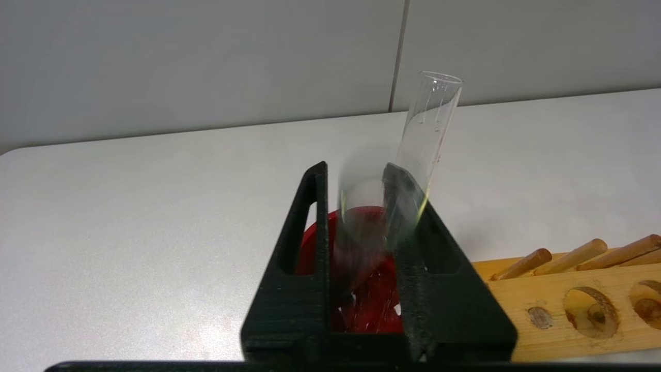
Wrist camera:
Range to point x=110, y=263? 27.3 centimetres.
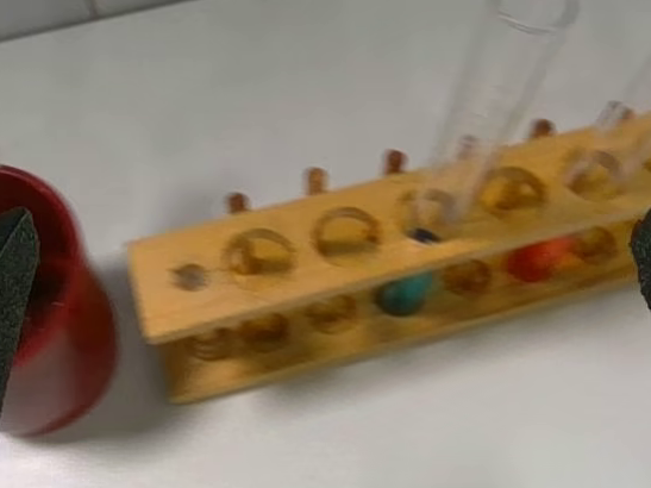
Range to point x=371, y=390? 32.6 centimetres.
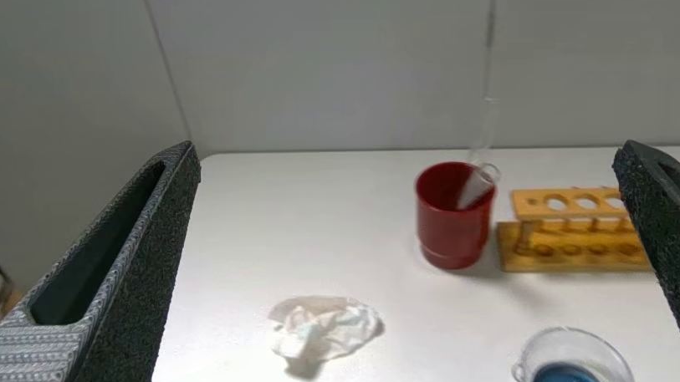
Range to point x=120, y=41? 68.5 centimetres.
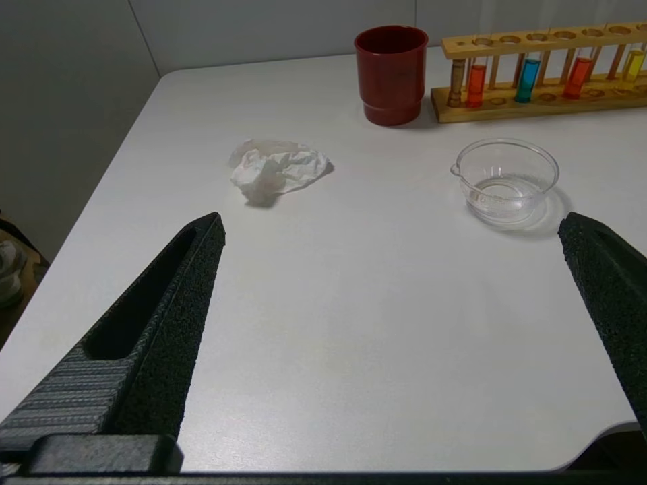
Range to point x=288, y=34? 65.7 centimetres.
